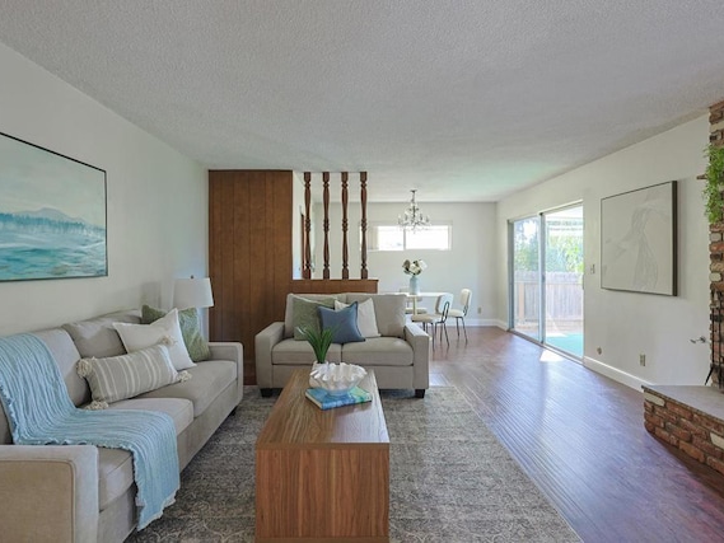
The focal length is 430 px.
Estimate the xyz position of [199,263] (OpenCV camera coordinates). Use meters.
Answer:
(-1.90, -0.09, 4.96)

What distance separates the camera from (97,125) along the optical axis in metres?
3.04

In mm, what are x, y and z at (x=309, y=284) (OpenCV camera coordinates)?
(-634, 155, 5169)

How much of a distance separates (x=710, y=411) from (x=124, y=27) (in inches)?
154

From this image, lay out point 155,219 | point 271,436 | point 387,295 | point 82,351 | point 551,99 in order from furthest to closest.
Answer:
point 387,295 → point 155,219 → point 551,99 → point 82,351 → point 271,436

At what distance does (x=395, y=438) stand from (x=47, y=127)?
119 inches

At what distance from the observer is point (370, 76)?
2.64 meters

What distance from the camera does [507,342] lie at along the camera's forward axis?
6.76 m

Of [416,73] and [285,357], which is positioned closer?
[416,73]

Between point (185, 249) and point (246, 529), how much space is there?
3247 mm

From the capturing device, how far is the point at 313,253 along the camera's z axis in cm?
834

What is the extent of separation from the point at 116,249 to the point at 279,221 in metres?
2.19

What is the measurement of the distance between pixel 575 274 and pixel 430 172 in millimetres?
2322

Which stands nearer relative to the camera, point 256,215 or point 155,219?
point 155,219

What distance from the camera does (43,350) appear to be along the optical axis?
82.9 inches

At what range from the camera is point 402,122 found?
3.50 meters

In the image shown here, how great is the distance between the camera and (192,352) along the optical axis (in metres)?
3.30

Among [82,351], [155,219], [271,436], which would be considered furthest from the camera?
[155,219]

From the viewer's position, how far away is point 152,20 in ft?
6.63

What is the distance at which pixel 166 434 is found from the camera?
2.08m

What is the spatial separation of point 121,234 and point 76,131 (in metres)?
0.85

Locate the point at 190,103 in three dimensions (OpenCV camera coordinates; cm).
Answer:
(-124, -121, 306)

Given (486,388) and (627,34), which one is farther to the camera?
(486,388)
